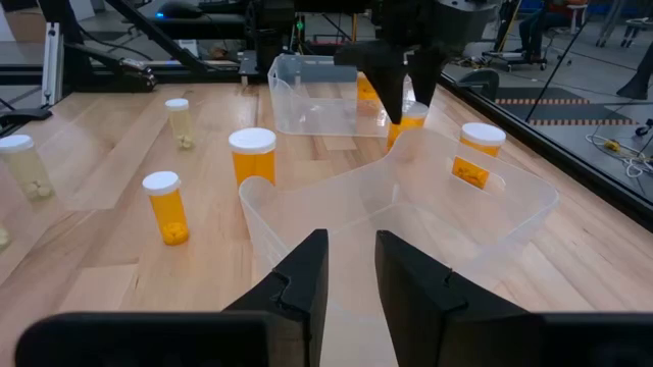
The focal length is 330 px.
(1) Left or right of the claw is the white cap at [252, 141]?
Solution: left
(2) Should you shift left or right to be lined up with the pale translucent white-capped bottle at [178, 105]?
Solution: left
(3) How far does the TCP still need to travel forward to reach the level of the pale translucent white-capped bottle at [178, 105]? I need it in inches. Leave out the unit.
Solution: 12.8
